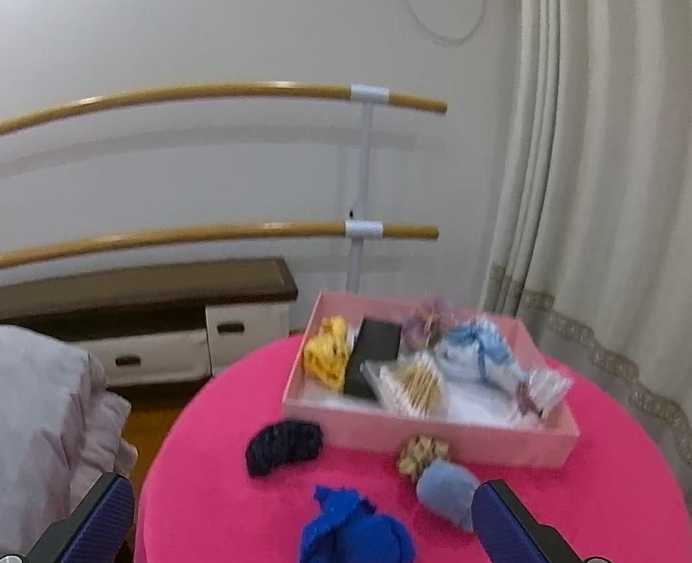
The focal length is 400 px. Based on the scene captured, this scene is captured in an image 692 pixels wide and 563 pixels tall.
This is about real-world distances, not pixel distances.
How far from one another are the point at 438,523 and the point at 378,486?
0.067 meters

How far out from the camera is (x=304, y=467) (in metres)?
0.357

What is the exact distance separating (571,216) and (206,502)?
1.456 metres

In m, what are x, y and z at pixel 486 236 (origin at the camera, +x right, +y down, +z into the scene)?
(0.674, -0.236, 1.898)

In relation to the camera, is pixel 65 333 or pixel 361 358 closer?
pixel 361 358

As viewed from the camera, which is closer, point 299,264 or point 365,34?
point 365,34

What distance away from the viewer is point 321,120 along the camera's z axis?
4.925 feet

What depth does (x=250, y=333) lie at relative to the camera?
1.451m

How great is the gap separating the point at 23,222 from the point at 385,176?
1.491m

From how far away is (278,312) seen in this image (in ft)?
4.743

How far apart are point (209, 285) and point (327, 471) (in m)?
1.162

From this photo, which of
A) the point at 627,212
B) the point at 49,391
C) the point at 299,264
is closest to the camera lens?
the point at 49,391

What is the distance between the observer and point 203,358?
4.711ft

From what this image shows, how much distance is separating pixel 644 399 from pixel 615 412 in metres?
0.776

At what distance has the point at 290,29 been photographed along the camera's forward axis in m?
1.310

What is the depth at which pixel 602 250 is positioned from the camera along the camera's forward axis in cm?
121.4

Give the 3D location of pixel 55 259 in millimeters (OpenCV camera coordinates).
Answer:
(-952, -121, 1123)

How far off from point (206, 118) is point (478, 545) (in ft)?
4.948

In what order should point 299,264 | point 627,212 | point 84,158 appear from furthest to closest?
point 299,264 > point 84,158 > point 627,212

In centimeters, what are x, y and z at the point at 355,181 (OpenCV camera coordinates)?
(4.5, -40.7, 164.0)

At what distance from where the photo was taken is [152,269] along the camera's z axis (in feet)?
4.927

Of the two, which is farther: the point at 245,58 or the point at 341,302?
the point at 245,58

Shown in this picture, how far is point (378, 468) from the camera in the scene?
0.364m
